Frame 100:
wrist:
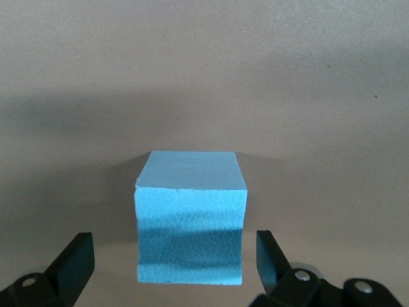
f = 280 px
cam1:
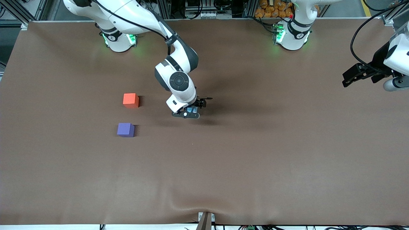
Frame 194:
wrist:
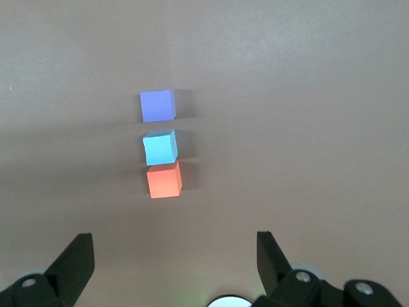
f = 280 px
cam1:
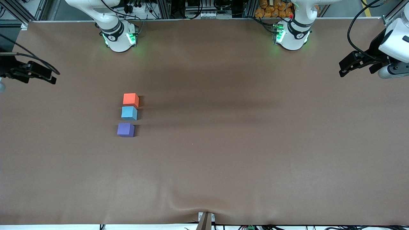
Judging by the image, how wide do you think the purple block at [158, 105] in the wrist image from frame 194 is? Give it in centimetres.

7 cm.

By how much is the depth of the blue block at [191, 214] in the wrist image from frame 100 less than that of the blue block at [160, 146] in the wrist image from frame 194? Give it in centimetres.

44 cm.

